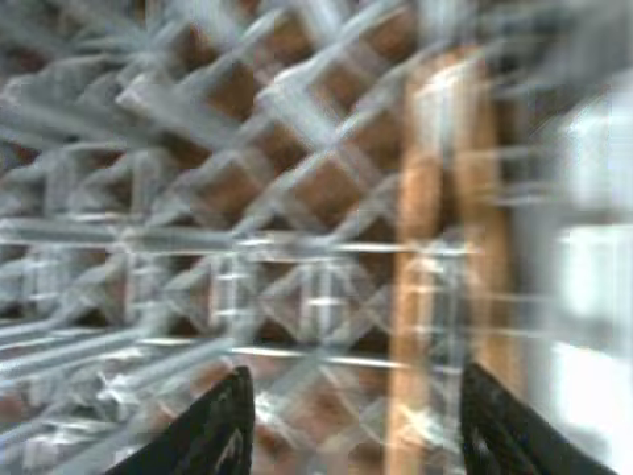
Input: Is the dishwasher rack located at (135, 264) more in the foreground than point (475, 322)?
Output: no
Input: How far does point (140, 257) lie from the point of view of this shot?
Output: 9.8 in
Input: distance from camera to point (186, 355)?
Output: 7.7 in
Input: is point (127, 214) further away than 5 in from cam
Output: yes
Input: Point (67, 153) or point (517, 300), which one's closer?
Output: point (517, 300)
